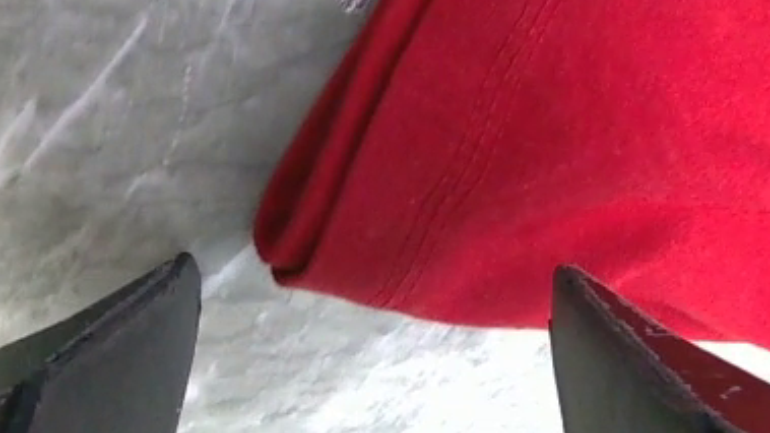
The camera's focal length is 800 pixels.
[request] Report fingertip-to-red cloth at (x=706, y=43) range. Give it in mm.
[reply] 86 millimeters
